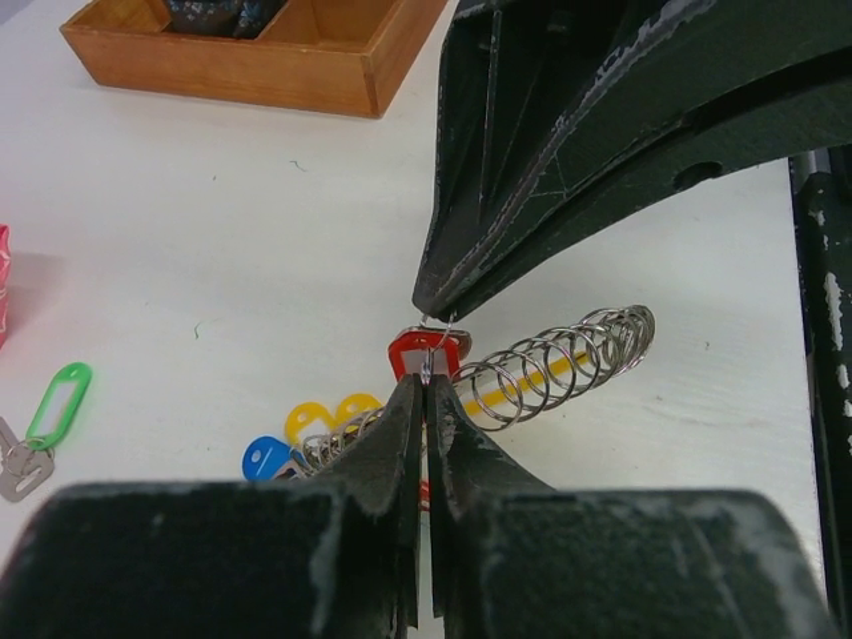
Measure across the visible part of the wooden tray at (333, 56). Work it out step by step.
True size: about 26.8 cm
Opposite edges: (80, 58), (413, 58)
Size in the image = 413 - 80 = 333 px
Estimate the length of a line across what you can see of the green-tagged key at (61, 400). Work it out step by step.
True size: about 4.7 cm
Opposite edges: (38, 449), (79, 364)
Size in the image = sqrt((79 - 38)^2 + (449 - 364)^2) = 94 px
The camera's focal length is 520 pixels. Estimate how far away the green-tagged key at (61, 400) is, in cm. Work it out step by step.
Depth = focal length * true size / size in the image = 520 * 4.7 / 94 = 26.0 cm
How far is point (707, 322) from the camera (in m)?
0.259
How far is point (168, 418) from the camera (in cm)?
25.7
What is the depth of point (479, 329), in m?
0.269
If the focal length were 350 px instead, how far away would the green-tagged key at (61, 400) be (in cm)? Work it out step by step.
Depth = focal length * true size / size in the image = 350 * 4.7 / 94 = 17.5 cm
